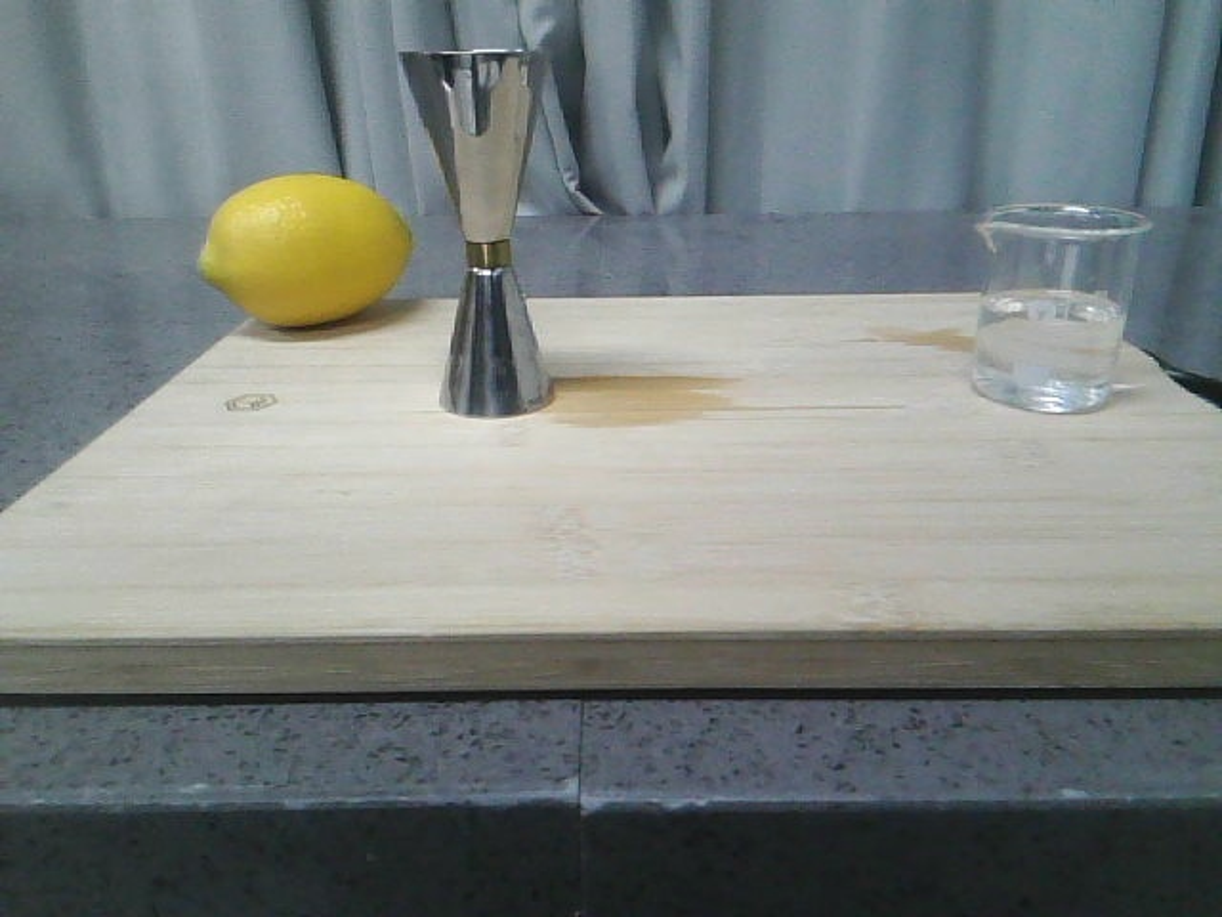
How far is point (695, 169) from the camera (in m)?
0.737
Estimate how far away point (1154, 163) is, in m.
0.751
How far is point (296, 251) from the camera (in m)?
0.377
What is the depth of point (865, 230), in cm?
75.7
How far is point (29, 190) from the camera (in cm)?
75.2
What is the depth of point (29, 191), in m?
0.753
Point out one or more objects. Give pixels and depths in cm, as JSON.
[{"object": "glass measuring beaker", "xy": [1049, 329], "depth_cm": 30.0}, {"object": "yellow lemon", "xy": [293, 251], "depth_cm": 37.7}, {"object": "grey curtain", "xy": [634, 107], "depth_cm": 73.9}]
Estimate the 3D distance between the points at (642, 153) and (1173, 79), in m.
0.413
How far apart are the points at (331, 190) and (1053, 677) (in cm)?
69.3
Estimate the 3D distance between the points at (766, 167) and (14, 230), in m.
0.618
